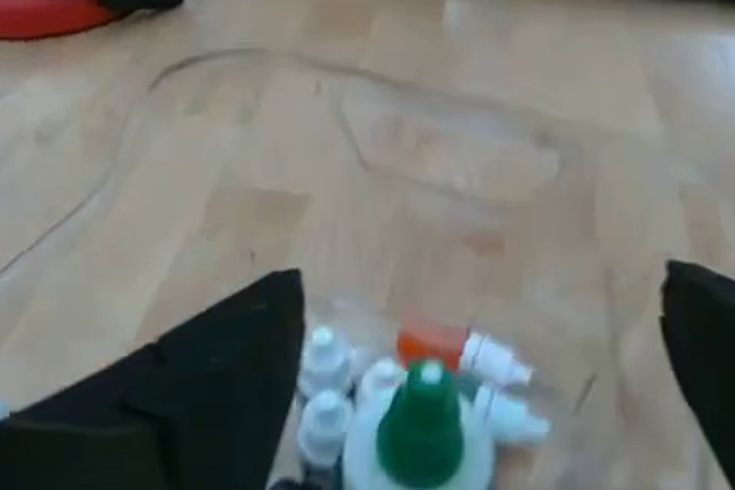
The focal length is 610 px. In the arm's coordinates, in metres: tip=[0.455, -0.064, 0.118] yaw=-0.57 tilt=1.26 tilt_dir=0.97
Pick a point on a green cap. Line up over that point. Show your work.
Green cap: at (423, 417)
Where the gripper would land: (439, 471)
Offset right in the image ~ -0.005 m
Offset up in the image ~ 0.008 m
Image right, in the arm's axes = (cos(yaw), sin(yaw)) = (cos(-0.57), sin(-0.57)) = (0.842, -0.540)
Image up, in the arm's axes = (-sin(yaw), cos(yaw)) = (0.540, 0.842)
Move = offset right * image right + offset up * image up = -0.005 * (0.842, -0.540) + 0.008 * (0.540, 0.842) = (0.000, 0.009) m
Goal = tip + move = (0.455, -0.064) + (0.000, 0.009) = (0.455, -0.055) m
Distance to move = sqrt(0.000**2 + 0.009**2) = 0.009 m
Lined up already (within 0.02 m)? 0.009 < 0.02, so yes
